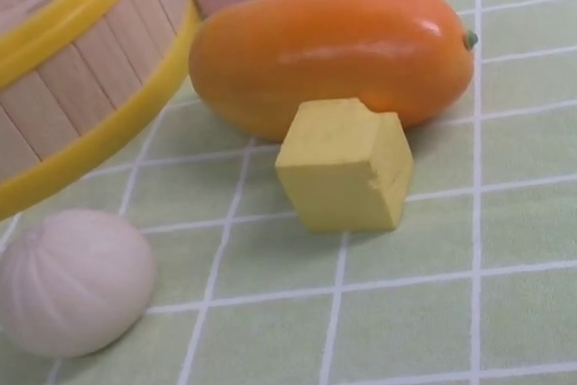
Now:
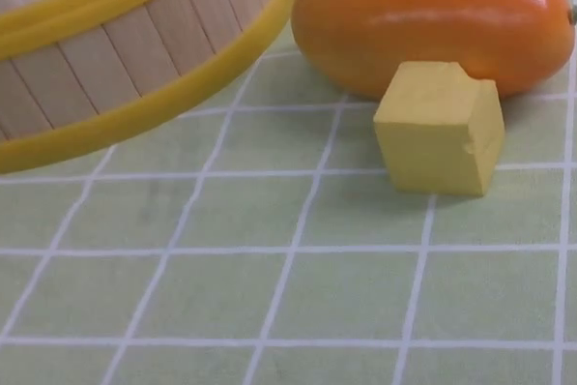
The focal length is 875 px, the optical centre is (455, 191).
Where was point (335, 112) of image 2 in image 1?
[243, 157]
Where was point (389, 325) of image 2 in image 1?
[306, 372]
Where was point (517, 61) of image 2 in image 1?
[415, 91]
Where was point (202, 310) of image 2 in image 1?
[114, 377]
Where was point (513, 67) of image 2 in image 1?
[412, 97]
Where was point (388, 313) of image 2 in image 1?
[303, 360]
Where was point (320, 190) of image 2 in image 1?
[231, 239]
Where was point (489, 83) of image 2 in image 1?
[390, 116]
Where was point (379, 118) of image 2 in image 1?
[281, 162]
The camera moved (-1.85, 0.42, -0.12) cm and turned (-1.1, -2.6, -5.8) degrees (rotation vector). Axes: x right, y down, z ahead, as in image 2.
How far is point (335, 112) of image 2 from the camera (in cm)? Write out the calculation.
In image 1: (243, 157)
Lens distortion: small
Corrected for the turn = (243, 157) rotated by (1.1, 2.6, 5.8) degrees = (290, 122)
Shift in x = 290 − 335 = -45 px
Pixels from centre = 290 − 455 = -165 px
Depth = (focal length × move right − pixels from centre × move ahead) / shift = (875 × (-1.85) − (-165) × (-0.12)) / (-45) = (-1618.75 − 19.8) / (-45) = -1638.55 / (-45) = 36.4 cm
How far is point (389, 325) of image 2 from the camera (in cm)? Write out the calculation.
In image 1: (306, 372)
Lens distortion: small
Corrected for the turn = (306, 372) rotated by (1.1, 2.6, 5.8) degrees = (331, 340)
Shift in x = 331 − 389 = -58 px
Pixels from centre = 331 − 455 = -124 px
Depth = (focal length × move right − pixels from centre × move ahead) / shift = (875 × (-1.85) − (-124) × (-0.12)) / (-58) = (-1618.75 − 14.88) / (-58) = -1633.63 / (-58) = 28.2 cm
